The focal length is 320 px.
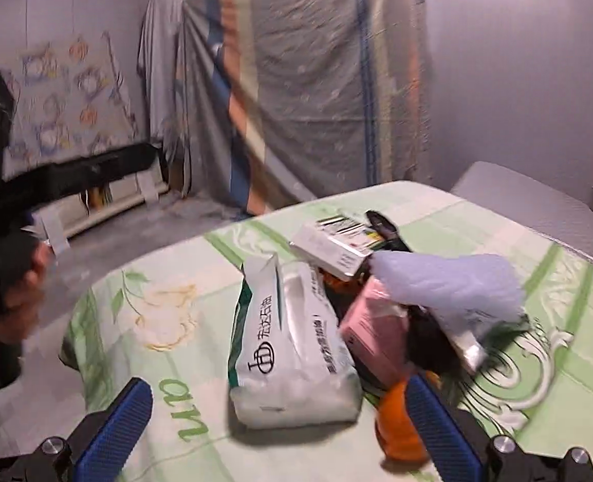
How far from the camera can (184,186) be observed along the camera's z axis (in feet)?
7.67

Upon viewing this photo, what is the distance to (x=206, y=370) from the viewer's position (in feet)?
0.84

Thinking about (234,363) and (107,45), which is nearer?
(234,363)

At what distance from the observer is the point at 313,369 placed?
193 millimetres

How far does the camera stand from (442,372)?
0.24m

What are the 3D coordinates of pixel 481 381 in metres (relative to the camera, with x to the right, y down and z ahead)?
(0.176, 0.122, 0.237)

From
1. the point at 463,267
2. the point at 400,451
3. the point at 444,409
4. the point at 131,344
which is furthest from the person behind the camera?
the point at 131,344

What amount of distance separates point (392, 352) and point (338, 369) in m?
0.06

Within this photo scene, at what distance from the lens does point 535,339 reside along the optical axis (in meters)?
0.27

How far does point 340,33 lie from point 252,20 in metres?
0.56

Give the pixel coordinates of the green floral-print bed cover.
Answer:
(587,352)

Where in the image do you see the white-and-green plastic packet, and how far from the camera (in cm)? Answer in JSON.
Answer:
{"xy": [294, 347], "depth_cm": 20.5}

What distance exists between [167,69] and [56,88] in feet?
2.81

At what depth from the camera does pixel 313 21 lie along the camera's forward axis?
131.3 cm

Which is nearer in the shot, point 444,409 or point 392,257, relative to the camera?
point 444,409

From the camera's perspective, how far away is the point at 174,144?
226.7cm

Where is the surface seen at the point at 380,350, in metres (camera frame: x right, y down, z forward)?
(0.067, 0.083, 0.231)

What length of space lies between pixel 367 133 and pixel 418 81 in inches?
14.44

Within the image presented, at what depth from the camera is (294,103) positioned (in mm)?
1582
